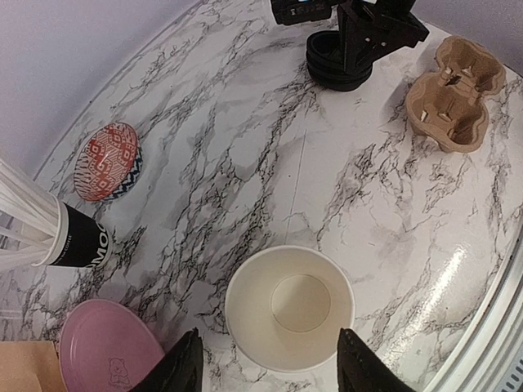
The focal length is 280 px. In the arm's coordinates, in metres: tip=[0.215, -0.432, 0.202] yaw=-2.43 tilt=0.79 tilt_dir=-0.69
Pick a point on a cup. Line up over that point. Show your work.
Cup: at (289, 308)
Spot straight below the gripper: (301, 313)
Gap right in the picture ~ -0.011 m
Gap up in the picture ~ 0.006 m
Picture right, in the arm's axes = (cos(yaw), sin(yaw)) = (cos(-2.43), sin(-2.43)) = (-0.757, -0.653)
Picture up, in the arm's axes = (-sin(yaw), cos(yaw)) = (0.653, -0.757)
Move = gap right * picture right + gap up * picture up = -0.011 * (-0.757, -0.653) + 0.006 * (0.653, -0.757) = (0.012, 0.003) m
Goal = tip + move = (0.215, -0.432) + (0.012, 0.003) = (0.227, -0.429) m
Length of the move = sqrt(0.012**2 + 0.003**2) = 0.012 m
Lined up before the move (within 0.02 m)? 0.012 < 0.02, so yes
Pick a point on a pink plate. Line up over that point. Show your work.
Pink plate: at (110, 353)
Spot straight below the gripper: (301, 313)
Gap right in the picture ~ -0.245 m
Gap up in the picture ~ -0.070 m
Picture right, in the arm's axes = (cos(yaw), sin(yaw)) = (cos(-2.43), sin(-2.43)) = (-0.757, -0.653)
Picture up, in the arm's axes = (-sin(yaw), cos(yaw)) = (0.653, -0.757)
Move = gap right * picture right + gap up * picture up = -0.245 * (-0.757, -0.653) + (-0.070) * (0.653, -0.757) = (0.140, 0.213) m
Goal = tip + move = (0.215, -0.432) + (0.140, 0.213) = (0.355, -0.219) m
Length of the move = sqrt(0.140**2 + 0.213**2) = 0.255 m
Lined up before the move (within 0.02 m)? 0.255 >= 0.02, so no
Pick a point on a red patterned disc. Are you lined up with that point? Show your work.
Red patterned disc: at (106, 161)
Spot straight below the gripper: (301, 313)
Gap right in the picture ~ -0.277 m
Gap up in the picture ~ 0.204 m
Picture right, in the arm's axes = (cos(yaw), sin(yaw)) = (cos(-2.43), sin(-2.43)) = (-0.757, -0.653)
Picture up, in the arm's axes = (-sin(yaw), cos(yaw)) = (0.653, -0.757)
Move = gap right * picture right + gap up * picture up = -0.277 * (-0.757, -0.653) + 0.204 * (0.653, -0.757) = (0.343, 0.026) m
Goal = tip + move = (0.215, -0.432) + (0.343, 0.026) = (0.558, -0.406) m
Length of the move = sqrt(0.343**2 + 0.026**2) = 0.344 m
Lined up (within 0.02 m)? 0.344 >= 0.02, so no
